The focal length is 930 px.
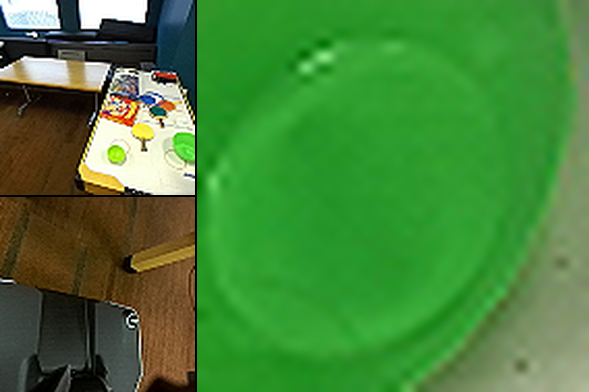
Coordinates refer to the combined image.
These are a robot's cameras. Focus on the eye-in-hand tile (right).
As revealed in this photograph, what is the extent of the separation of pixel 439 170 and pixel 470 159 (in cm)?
1.2

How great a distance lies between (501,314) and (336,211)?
76 mm

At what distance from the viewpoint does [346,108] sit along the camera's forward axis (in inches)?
14.33

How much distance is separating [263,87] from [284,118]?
0.054 feet

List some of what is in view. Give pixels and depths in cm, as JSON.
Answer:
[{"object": "wide bowl", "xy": [305, 139], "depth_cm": 36.9}]

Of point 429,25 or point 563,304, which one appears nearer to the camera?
point 563,304

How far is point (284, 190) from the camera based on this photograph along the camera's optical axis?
1.201 feet

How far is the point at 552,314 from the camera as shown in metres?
0.31

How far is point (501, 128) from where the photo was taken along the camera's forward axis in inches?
12.97

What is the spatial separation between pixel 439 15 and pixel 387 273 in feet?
0.30

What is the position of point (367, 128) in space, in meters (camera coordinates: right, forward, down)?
(-0.011, 0.357, -0.025)

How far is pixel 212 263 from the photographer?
0.37 meters

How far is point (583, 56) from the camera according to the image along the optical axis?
1.074 ft

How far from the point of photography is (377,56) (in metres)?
0.36

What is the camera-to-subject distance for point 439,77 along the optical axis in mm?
348

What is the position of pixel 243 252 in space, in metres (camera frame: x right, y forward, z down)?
(-0.060, 0.367, 0.023)
